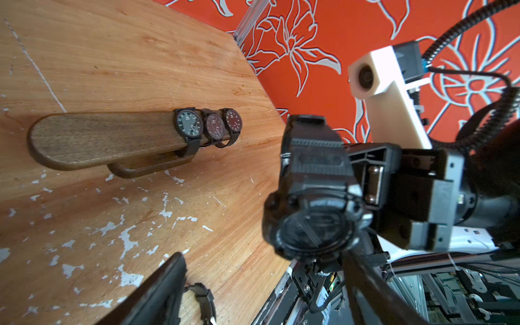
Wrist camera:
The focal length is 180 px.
Left/right offset of the stand near x=98, y=137 with respect to the end effector? -> left 16.6 cm
Robot, how far forward along the tool axis is the stand near x=98, y=137 from your fingertips? -> 11.0 cm
